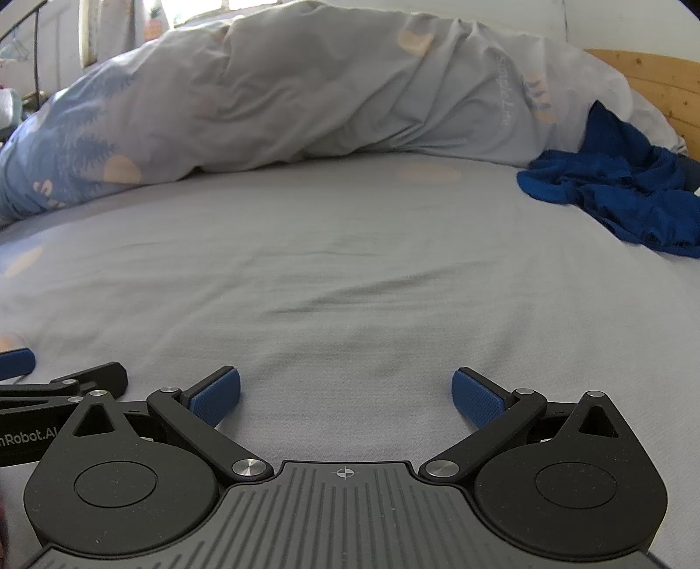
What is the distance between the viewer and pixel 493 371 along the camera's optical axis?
0.145 meters

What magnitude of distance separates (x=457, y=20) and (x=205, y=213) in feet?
2.108

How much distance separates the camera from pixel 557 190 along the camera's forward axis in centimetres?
35.6

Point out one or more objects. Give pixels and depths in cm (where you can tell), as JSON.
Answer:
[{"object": "headboard", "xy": [661, 83]}, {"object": "blue garment", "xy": [613, 193], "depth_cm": 31.7}]

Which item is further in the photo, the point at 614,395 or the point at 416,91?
the point at 416,91

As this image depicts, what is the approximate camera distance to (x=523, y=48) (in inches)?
17.64

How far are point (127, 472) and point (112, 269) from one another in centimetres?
25.9

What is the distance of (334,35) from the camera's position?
0.430 meters

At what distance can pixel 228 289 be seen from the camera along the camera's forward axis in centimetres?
20.8

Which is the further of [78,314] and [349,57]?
[349,57]

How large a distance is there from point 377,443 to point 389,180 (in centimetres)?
34.1

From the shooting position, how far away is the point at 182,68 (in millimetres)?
396

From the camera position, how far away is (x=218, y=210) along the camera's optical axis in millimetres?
333

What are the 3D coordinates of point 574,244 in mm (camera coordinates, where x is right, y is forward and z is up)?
(212, 251, 46)

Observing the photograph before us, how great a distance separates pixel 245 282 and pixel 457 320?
0.446ft

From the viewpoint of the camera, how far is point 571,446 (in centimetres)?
5.5

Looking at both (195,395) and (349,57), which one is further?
(349,57)

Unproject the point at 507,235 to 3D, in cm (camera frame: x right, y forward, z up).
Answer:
(14.3, 26.5, 5.2)
